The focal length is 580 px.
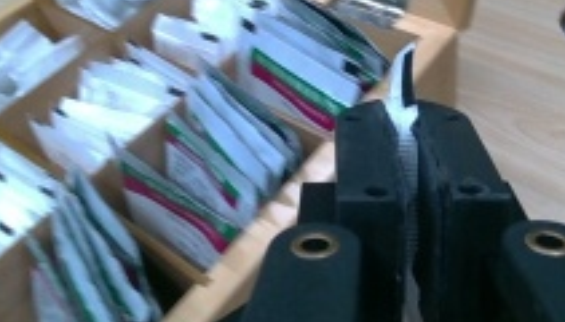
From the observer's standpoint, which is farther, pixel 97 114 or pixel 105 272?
pixel 97 114

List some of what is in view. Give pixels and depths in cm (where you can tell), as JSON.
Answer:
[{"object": "box", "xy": [432, 68], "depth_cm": 24.3}, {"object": "packet", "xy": [402, 87]}]

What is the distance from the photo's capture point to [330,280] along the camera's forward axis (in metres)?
0.07

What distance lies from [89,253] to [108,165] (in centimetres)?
5.1

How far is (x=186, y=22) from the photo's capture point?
0.948ft

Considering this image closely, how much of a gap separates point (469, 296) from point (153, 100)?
8.20 inches

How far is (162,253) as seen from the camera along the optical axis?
0.21 metres

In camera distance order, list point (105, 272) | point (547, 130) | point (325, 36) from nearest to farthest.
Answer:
point (105, 272) → point (325, 36) → point (547, 130)

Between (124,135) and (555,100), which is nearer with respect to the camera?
(124,135)

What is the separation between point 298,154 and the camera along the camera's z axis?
0.21 metres

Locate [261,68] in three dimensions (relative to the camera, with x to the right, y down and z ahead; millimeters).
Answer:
(-9, -40, 252)

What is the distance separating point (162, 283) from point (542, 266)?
0.17 m

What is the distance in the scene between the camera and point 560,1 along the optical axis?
1.154ft

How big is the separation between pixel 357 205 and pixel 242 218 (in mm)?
136

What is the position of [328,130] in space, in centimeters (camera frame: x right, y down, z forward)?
(1.8, -1.2, 22.8)

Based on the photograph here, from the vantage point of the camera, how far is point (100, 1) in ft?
1.07

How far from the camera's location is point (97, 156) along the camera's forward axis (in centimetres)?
23.9

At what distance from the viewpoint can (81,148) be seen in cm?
24.5
